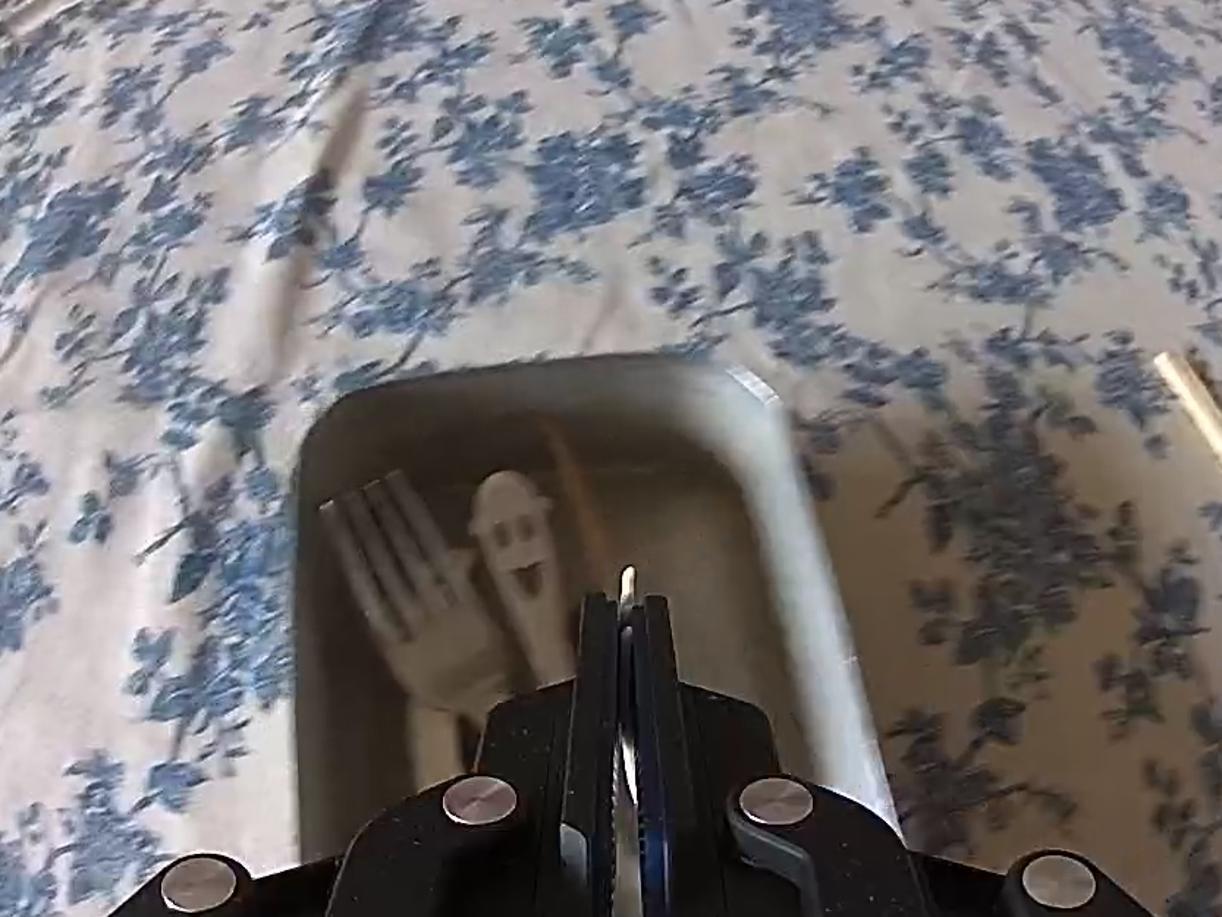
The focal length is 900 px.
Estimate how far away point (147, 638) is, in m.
0.234
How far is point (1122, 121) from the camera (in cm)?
42.0
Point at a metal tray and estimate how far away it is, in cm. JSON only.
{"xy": [687, 449], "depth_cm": 26.1}
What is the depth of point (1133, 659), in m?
0.241
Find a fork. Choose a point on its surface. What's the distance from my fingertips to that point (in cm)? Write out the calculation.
Where the fingertips would meet: at (623, 634), depth ≈ 13.1 cm
Fork: at (443, 647), depth ≈ 20.9 cm
Ahead = object depth − fingertip depth = 20.9 − 13.1 = 7.8 cm
Right of the fingertips ≈ -4.3 cm
Down from the fingertips ≈ 2.5 cm
Distance = √(ahead² + right² + down²) = √(7.8² + (-4.3)² + 2.5²) = 9.3 cm
